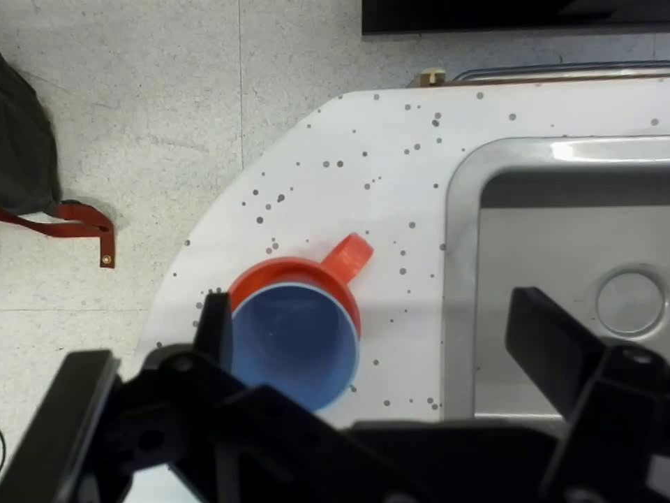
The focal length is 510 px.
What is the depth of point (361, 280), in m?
0.250
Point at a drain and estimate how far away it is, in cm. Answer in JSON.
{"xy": [630, 295], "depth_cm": 29.1}
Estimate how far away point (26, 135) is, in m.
0.711
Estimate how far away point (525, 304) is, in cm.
15.0
